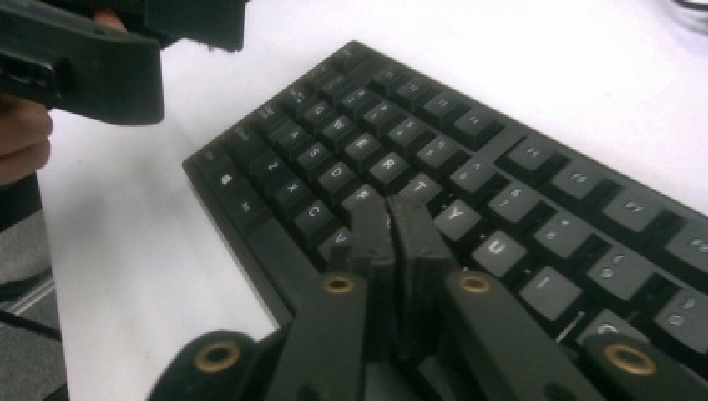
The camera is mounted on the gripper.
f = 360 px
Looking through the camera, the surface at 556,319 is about 0.106 metres away.
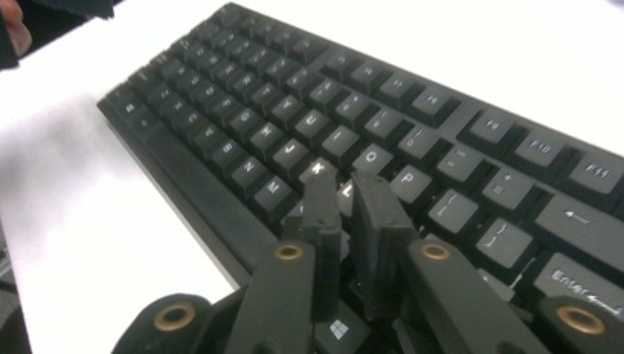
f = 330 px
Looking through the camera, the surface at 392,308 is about 0.074 metres away.
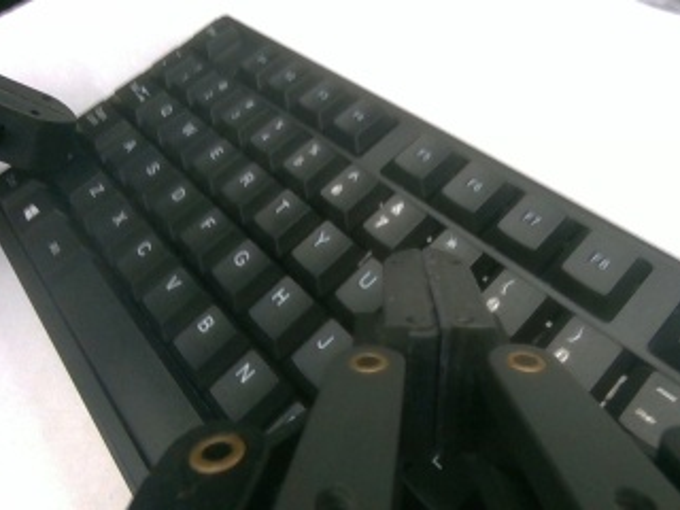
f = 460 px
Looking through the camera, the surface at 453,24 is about 0.204 metres away.
